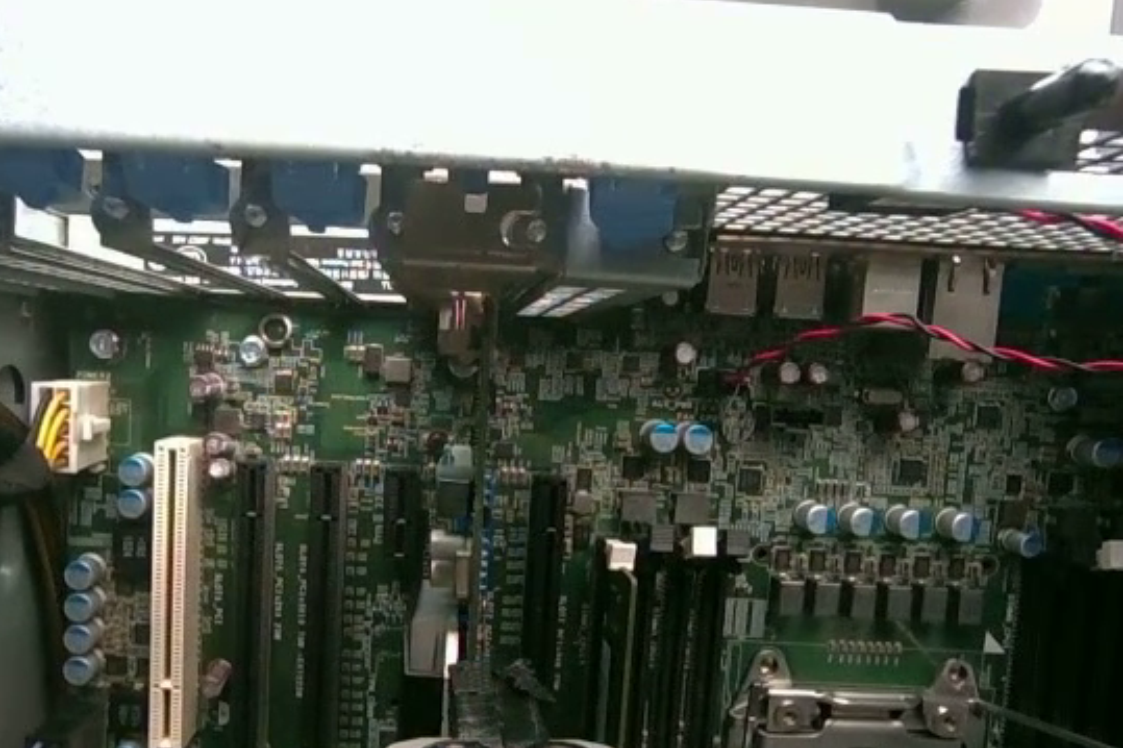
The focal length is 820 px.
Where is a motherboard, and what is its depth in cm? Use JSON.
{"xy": [699, 544], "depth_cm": 21.5}
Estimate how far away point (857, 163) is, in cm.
7.9
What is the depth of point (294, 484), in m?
0.231
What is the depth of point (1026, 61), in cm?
7.9
